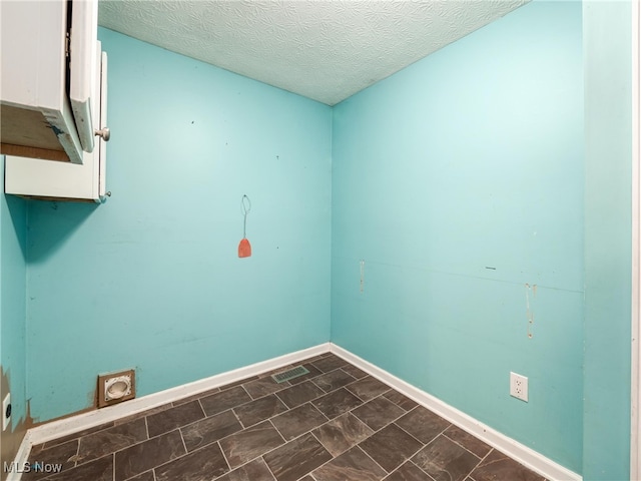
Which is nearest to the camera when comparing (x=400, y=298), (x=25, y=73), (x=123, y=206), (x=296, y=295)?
(x=25, y=73)

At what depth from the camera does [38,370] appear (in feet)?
5.12

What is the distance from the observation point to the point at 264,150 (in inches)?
91.6

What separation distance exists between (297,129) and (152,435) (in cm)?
248

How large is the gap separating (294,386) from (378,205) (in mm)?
1597

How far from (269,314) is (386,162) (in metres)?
1.63

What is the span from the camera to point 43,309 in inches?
61.8

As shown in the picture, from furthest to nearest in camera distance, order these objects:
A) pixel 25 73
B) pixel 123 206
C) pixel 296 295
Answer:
pixel 296 295 > pixel 123 206 > pixel 25 73

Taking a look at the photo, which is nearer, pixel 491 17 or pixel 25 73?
pixel 25 73

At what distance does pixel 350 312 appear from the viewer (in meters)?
2.57

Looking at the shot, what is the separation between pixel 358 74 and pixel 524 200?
60.6 inches

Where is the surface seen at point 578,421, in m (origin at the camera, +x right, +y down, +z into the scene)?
(1.23, 0.86, 1.29)

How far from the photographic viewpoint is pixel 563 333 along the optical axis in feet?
4.41

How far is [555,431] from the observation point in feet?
4.46

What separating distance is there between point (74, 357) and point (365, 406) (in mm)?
1873

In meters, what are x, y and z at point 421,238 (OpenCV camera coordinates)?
(0.73, -0.01, 1.97)

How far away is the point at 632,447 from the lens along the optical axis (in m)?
0.76

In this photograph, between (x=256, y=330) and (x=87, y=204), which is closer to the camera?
(x=87, y=204)

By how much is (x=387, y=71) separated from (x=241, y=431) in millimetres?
2712

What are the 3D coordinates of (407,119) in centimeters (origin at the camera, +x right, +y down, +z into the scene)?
(66, -92, 206)

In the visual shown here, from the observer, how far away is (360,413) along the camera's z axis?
5.96 feet

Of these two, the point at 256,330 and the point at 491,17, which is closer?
the point at 491,17

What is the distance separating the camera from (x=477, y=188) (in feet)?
5.45
